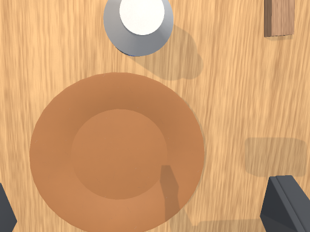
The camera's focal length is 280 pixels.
### I'm trying to figure out how much farther back the plate @ column 117, row 153 is than the bottle @ column 138, row 23. Any idea?
About 0.163 m

### From the camera's point of view, is the block @ column 278, row 17 more than 0.2 m away? Reply YES or NO.
YES

### Camera distance of point column 206, row 98?
About 0.350 m

### Straight-line distance, the bottle @ column 138, row 23 to the block @ column 278, row 17?
About 0.212 m

### Please determine whether point column 305, row 180 is closer to the camera than point column 147, row 85. Reply YES or NO.
NO

### Depth reading at point column 92, row 61?
About 0.326 m

### How far is point column 92, row 61 away from the plate @ column 117, row 153?
About 0.117 m

### how far away is point column 266, row 21 from the camera in this shot
About 0.332 m

